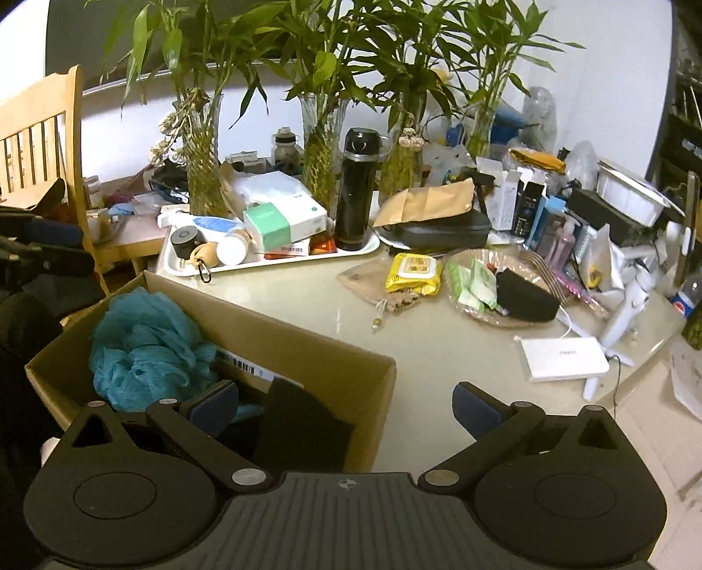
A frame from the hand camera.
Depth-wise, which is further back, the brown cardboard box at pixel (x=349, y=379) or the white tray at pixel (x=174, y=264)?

The white tray.

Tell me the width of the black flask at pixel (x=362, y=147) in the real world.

6.0 centimetres

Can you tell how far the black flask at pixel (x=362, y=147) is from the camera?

52.2 centimetres, roughly.

